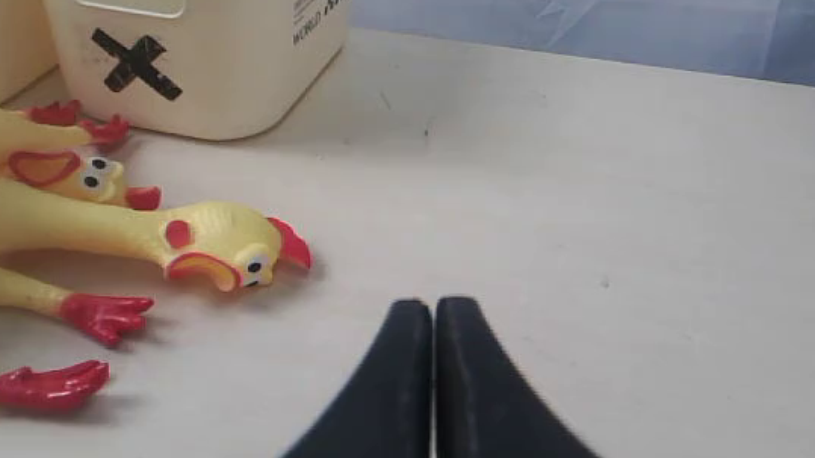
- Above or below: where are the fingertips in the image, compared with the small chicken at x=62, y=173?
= below
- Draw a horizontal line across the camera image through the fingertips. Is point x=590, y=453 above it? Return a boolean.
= false
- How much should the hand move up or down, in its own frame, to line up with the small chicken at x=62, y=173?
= down 7.4 centimetres
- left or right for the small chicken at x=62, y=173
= left
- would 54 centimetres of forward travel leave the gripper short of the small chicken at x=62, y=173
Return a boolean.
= false
